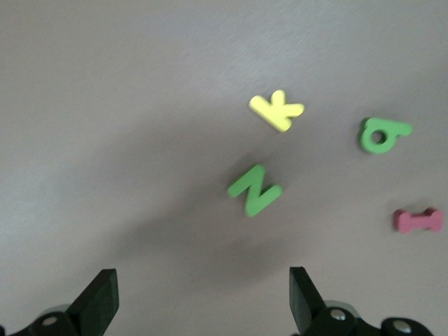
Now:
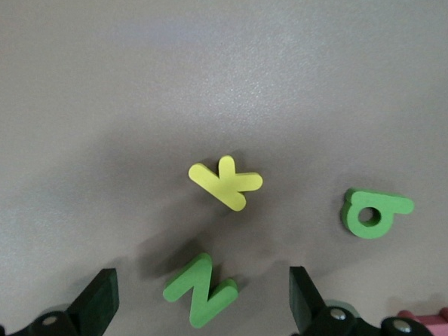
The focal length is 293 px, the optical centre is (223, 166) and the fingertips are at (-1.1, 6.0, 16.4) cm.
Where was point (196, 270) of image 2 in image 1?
[252, 175]
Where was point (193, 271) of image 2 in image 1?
[249, 175]
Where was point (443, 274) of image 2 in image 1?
[430, 183]
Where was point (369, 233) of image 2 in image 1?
[378, 149]
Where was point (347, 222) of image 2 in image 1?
[362, 141]
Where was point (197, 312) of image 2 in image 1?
[251, 204]
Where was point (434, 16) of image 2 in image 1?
out of view
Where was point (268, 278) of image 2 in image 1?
[304, 182]
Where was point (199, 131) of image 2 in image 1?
[256, 74]
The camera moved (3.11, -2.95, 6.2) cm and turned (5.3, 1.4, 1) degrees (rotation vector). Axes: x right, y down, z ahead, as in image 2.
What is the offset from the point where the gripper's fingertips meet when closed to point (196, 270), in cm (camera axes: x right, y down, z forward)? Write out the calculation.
Same point in image 1: (252, 175)
Lens distortion: small
With the camera's turn undone = (252, 175) rotated by (-5.3, -1.4, -1) degrees = (245, 202)
Shift in y = 202 - 270 = -68 px
Pixels from centre = 202 - 166 = 36 px
Depth = (focal length * move down - pixels from centre * move ahead) / shift = (293 * (-2.95) - 36 * 6.2) / (-68) = (-864.35 - 223.2) / (-68) = -1087.55 / (-68) = 16.0 cm
Right of the camera = (x - centre x) * depth / focal length = (196 - 223) * 16.0 / 293 = -1.5 cm
Down from the camera = (y - centre y) * depth / focal length = (270 - 166) * 16.0 / 293 = 5.7 cm
From the fingertips = (right, down, depth) - fingertips = (-1.5, 5.7, 16.0) - (-1.1, 6.0, 16.4) = (-0.4, -0.3, -0.4) cm
Would closing now pinch that exact spot? yes
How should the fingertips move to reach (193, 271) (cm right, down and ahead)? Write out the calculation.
Same point in image 1: (249, 175)
Lens distortion: small
With the camera's turn undone = (249, 175) rotated by (-5.3, -1.4, -1) degrees = (242, 202)
Shift in y = 202 - 271 = -69 px
Pixels from centre = 202 - 166 = 36 px
Depth = (focal length * move down - pixels from centre * move ahead) / shift = (293 * (-2.95) - 36 * 6.2) / (-69) = (-864.35 - 223.2) / (-69) = -1087.55 / (-69) = 15.8 cm
Right of the camera = (x - centre x) * depth / focal length = (193 - 223) * 15.8 / 293 = -1.6 cm
Down from the camera = (y - centre y) * depth / focal length = (271 - 166) * 15.8 / 293 = 5.7 cm
From the fingertips = (right, down, depth) - fingertips = (-1.6, 5.7, 15.8) - (-1.1, 6.0, 16.4) = (-0.5, -0.3, -0.6) cm
Would closing now pinch that exact spot? yes
